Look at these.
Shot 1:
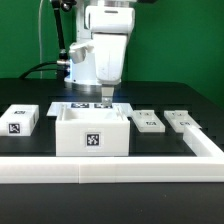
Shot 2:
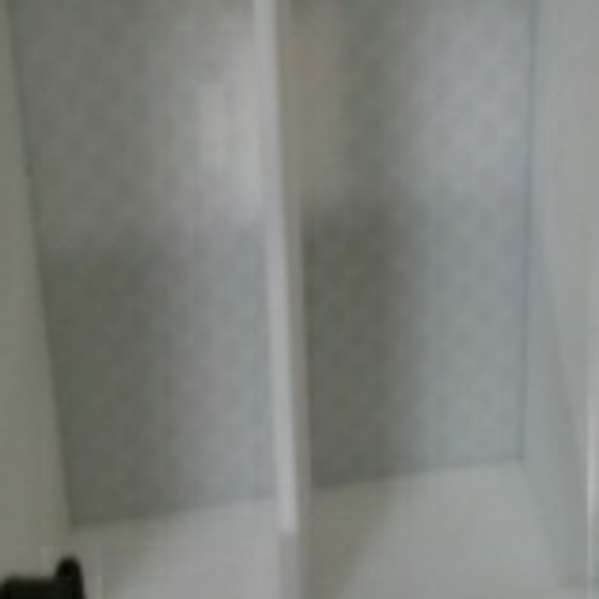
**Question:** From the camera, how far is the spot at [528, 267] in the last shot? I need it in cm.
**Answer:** 15.1

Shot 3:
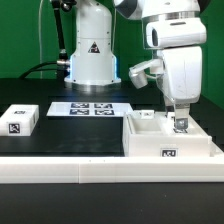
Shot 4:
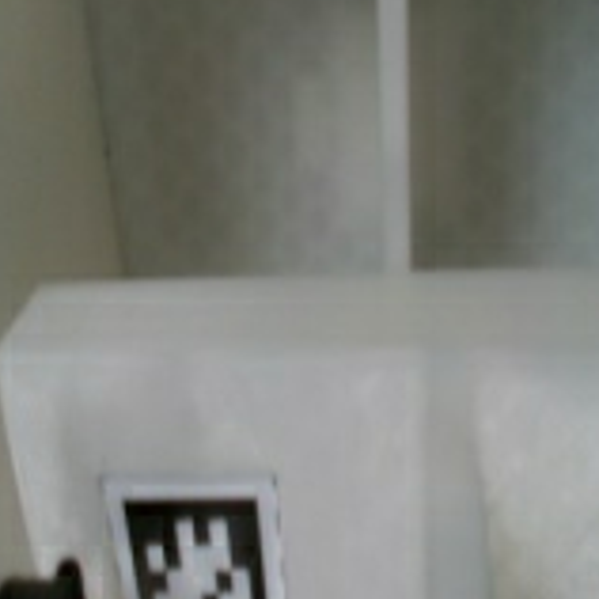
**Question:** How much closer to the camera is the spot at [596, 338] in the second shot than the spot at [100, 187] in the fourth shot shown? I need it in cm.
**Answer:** 2.0

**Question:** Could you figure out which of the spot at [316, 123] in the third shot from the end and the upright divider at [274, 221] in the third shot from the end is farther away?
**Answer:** spot at [316, 123] in the third shot from the end

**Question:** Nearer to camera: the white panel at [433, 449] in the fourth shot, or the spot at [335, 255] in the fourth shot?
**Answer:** white panel at [433, 449] in the fourth shot

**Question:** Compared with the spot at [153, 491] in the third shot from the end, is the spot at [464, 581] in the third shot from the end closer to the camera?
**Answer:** yes

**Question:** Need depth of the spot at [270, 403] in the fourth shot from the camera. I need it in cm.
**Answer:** 8.0

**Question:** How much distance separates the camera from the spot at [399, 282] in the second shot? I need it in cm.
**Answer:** 15.3

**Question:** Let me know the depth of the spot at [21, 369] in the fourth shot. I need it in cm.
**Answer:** 8.5

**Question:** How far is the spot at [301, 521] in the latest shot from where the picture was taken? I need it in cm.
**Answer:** 8.3

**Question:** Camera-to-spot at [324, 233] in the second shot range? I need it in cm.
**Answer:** 15.2

